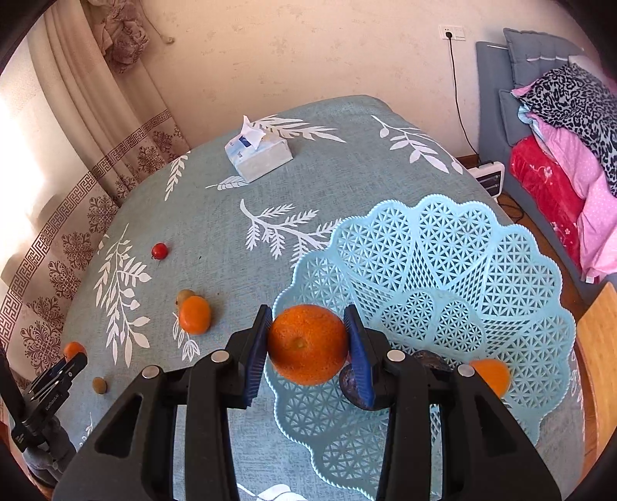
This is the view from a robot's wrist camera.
Give me the range from the camera to the dark fruit at [349, 381]. A rough figure will do. -> It's roughly 5 inches from the lens.
What's the range from the camera to the basket at [481, 246]? A rough figure will do. -> That's 6 inches.
Tell me how far into the scene the surface at [302, 70] sits, measured from the camera. A rough figure will do. -> The camera is 34 inches from the surface at [302, 70].
distance camera the surface at [122, 378]
A rough figure will do. -> 8 inches or so.
